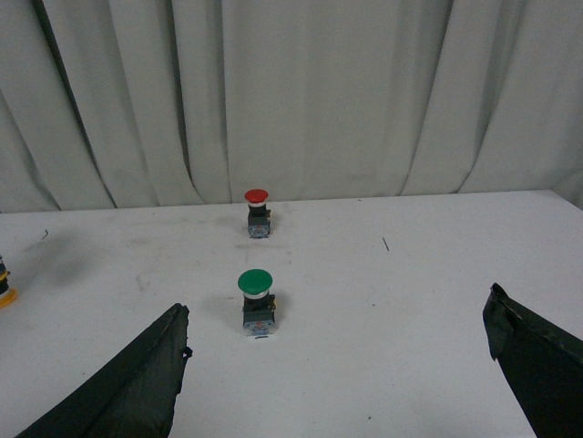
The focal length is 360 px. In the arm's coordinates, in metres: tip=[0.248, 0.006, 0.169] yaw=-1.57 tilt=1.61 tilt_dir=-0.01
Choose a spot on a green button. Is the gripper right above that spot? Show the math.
Green button: pixel (256, 282)
Going straight down, the gripper lands: below the picture
Offset right in the picture ~ -0.052 m
Offset up in the picture ~ 0.243 m
Picture right, in the arm's axes = (cos(yaw), sin(yaw)) = (cos(-1.57), sin(-1.57)) = (0.001, -1.000)
Picture up, in the arm's axes = (-sin(yaw), cos(yaw)) = (1.000, 0.001)
Move = offset right * picture right + offset up * picture up = -0.052 * (0.001, -1.000) + 0.243 * (1.000, 0.001) = (0.243, 0.052) m
New position = tip + move = (0.248, 0.006) + (0.243, 0.052) = (0.491, 0.058) m
Length of the move = sqrt(0.243**2 + 0.052**2) = 0.249 m
Lined up (within 0.02 m)? 0.249 >= 0.02, so no
